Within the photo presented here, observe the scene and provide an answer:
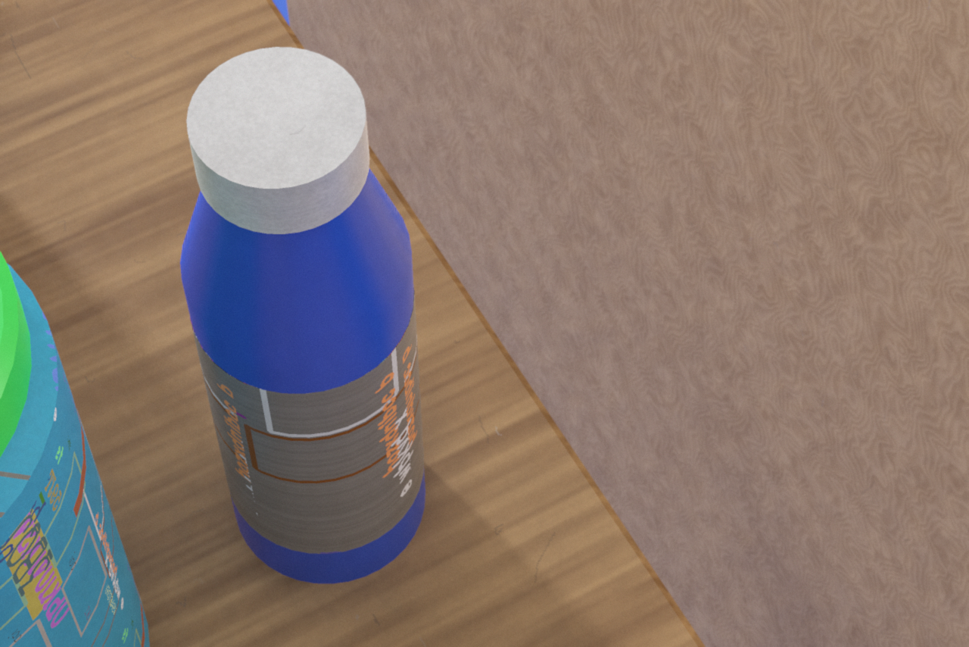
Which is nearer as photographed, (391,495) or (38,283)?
(391,495)

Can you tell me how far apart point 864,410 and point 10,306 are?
2.044ft

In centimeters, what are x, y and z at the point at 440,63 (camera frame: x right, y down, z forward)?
(-2.6, -15.4, 123.6)

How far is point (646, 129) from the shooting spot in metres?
0.990

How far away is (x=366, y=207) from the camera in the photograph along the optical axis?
36.4cm

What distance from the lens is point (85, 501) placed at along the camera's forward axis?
0.369 meters

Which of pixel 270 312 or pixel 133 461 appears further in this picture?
pixel 133 461

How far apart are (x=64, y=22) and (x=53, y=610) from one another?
217 millimetres

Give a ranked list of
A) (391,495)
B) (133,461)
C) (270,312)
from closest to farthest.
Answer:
(270,312)
(391,495)
(133,461)

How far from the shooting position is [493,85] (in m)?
1.165

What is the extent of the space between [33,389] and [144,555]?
0.123 m

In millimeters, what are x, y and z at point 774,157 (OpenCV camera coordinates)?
(122, -70, 876)

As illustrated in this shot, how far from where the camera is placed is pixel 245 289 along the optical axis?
365mm

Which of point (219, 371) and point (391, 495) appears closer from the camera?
point (219, 371)

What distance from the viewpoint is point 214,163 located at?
1.128 feet

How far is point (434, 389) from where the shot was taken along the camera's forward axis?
1.573 feet

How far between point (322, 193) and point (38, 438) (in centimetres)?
6.1

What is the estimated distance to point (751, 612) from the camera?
1.156m

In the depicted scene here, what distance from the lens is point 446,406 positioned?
0.477m

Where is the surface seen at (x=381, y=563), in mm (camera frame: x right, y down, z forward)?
(-22, 52, 453)

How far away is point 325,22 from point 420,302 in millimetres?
963

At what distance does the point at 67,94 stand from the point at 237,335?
176 millimetres

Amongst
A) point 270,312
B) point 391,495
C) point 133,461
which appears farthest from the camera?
point 133,461
